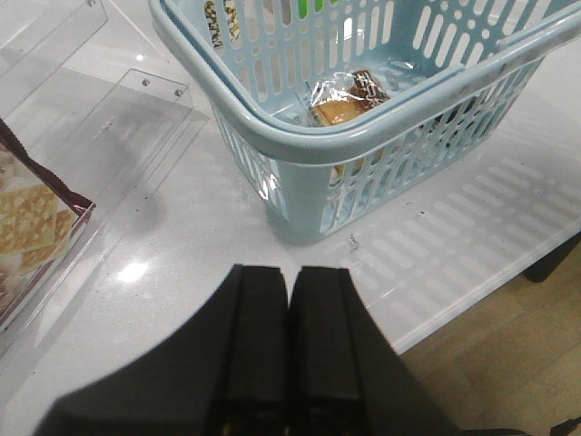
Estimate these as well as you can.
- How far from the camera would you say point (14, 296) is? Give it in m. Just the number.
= 0.374
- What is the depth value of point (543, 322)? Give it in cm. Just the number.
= 118.9
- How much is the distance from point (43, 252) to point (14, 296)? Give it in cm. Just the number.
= 4.1
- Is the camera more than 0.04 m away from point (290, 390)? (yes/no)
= yes
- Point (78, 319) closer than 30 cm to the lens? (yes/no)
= no
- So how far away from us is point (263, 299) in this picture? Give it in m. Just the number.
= 0.099
